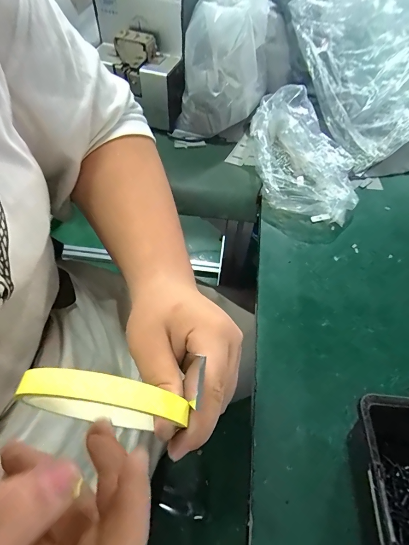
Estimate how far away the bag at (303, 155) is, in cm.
38.6
